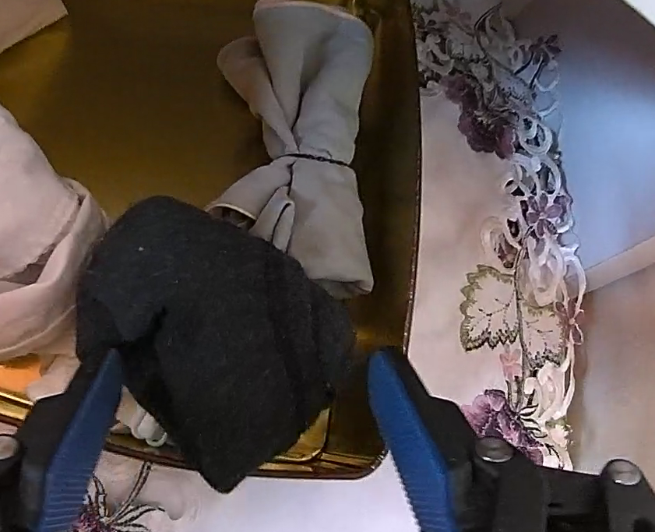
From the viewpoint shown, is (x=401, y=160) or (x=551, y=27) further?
(x=551, y=27)

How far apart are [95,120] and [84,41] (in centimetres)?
5.3

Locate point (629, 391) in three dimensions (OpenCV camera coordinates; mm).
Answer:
(195, 82, 255)

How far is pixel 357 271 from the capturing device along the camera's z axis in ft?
0.599

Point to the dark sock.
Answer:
(217, 329)

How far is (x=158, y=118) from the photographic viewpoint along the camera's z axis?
0.701ft

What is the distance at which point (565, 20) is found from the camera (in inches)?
11.68

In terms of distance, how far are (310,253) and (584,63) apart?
0.252 m

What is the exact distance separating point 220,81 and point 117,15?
0.241 feet

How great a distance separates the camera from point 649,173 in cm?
22.5

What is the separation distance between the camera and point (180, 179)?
0.692ft

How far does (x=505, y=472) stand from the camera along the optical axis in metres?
0.075

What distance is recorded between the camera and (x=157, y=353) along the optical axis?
0.373 ft

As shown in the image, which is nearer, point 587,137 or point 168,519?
point 168,519

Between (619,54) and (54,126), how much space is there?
1.096 feet

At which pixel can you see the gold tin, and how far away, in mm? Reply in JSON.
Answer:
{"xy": [170, 9], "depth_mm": 235}

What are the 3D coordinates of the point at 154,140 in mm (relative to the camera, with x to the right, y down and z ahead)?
(-81, -59, 210)

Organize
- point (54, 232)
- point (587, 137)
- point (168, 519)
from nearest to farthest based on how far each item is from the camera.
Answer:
1. point (54, 232)
2. point (168, 519)
3. point (587, 137)

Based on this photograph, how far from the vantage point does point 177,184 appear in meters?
0.210
